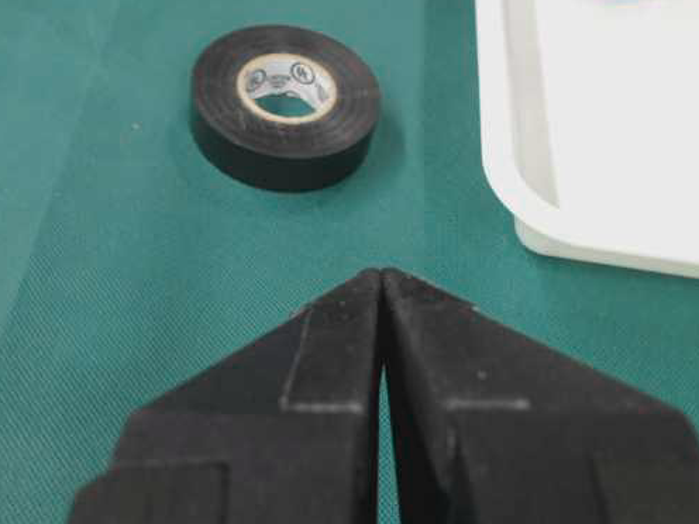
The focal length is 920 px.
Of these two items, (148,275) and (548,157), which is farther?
(548,157)

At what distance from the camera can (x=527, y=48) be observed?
404 millimetres

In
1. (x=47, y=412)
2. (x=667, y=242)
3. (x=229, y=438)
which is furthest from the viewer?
(x=667, y=242)

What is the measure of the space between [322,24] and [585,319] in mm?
169

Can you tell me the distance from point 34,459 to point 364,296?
157 mm

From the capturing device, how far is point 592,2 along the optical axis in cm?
43.5

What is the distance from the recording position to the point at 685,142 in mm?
385

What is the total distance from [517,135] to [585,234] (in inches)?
2.28

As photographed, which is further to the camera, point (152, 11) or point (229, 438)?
point (152, 11)

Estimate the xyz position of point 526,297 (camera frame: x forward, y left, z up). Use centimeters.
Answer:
(32.0, -6.2, -1.3)

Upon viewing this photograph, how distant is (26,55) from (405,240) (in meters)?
0.16

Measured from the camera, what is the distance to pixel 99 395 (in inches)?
10.61

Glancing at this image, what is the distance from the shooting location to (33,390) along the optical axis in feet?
0.88

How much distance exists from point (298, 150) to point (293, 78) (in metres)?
0.05

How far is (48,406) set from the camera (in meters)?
0.26

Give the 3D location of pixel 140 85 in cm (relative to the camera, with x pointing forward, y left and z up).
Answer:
(35.0, 8.0, 6.8)

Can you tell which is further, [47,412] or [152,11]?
[152,11]

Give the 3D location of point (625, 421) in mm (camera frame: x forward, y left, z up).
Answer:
(82, -25, -14)

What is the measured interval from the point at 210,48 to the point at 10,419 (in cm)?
15.4

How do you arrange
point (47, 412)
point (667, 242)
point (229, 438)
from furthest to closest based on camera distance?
point (667, 242)
point (47, 412)
point (229, 438)

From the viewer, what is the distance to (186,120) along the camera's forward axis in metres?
0.34

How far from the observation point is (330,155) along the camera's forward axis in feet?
1.05

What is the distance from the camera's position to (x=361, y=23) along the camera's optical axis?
396 millimetres
